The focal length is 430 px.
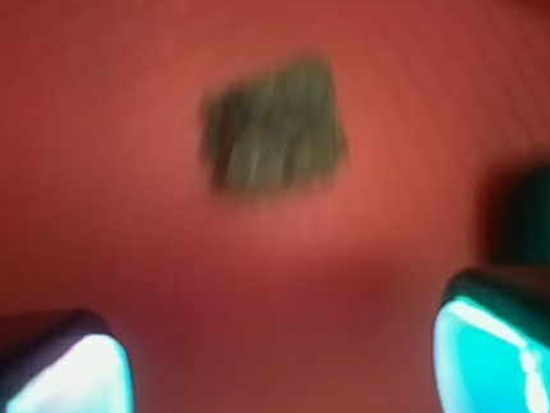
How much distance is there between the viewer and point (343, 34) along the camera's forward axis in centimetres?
11.7

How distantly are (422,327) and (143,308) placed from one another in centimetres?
7.7

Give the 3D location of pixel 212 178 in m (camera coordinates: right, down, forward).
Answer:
(-0.017, -0.007, 0.114)

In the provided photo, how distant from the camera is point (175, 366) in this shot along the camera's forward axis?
112 mm

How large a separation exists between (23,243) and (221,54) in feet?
0.24

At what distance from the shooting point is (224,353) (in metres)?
0.11

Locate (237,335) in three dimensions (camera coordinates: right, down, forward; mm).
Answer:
(-10, 34, 114)

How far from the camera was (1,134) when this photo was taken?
0.11m

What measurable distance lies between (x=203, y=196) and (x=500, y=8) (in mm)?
105

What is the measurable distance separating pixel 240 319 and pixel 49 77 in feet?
0.27

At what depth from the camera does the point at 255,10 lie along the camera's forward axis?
0.12 metres

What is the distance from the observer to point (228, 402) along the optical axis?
11.4 cm

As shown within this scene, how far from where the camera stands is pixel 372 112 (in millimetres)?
118

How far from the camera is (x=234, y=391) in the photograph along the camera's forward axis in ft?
0.38

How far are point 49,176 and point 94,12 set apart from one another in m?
0.05

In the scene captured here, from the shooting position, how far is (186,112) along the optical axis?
11.3cm

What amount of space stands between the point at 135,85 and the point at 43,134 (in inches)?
1.07

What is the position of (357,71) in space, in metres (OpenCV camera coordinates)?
(0.023, -0.038, 0.117)
